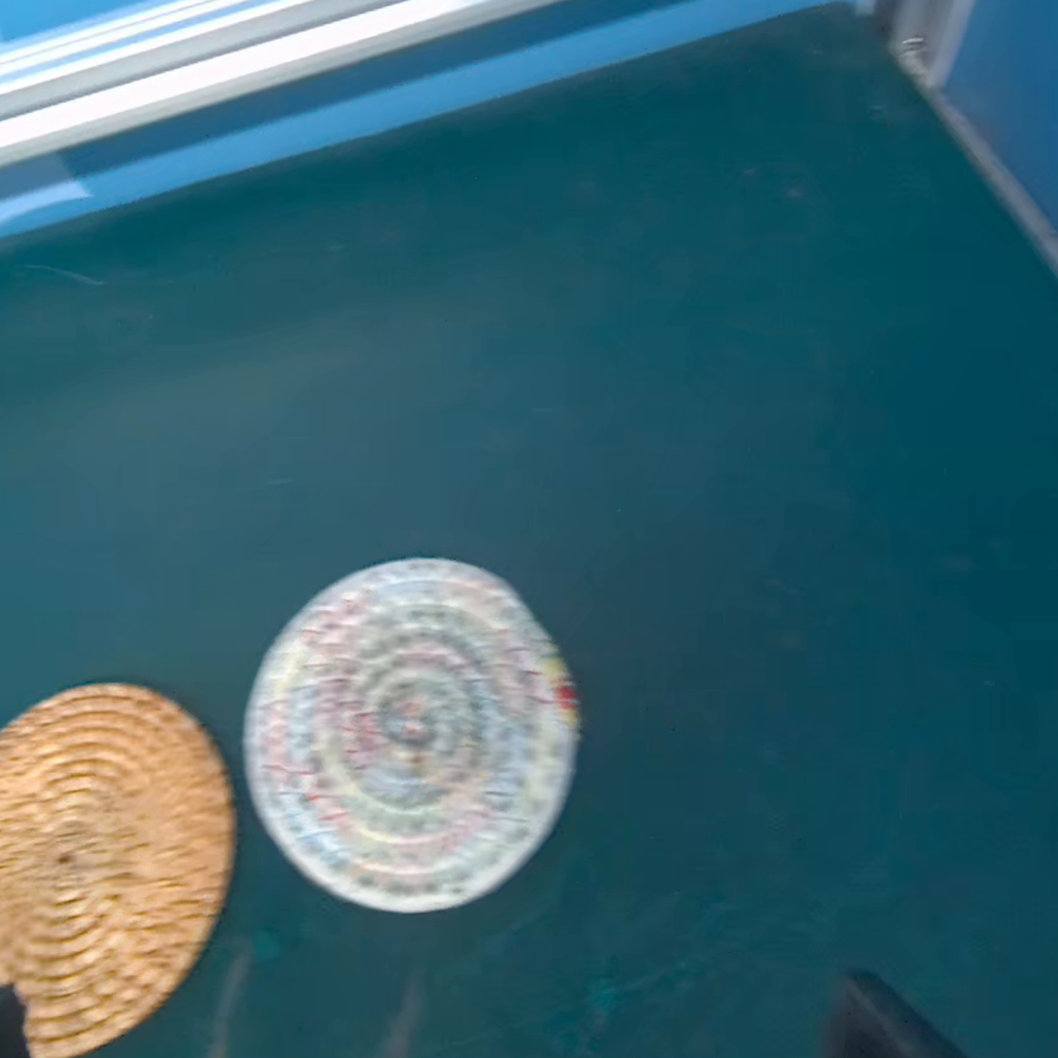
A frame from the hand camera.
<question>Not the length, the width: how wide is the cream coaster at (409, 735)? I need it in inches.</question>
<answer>approx. 4.2in</answer>
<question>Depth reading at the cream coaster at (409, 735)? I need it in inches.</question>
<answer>approx. 10.7in</answer>
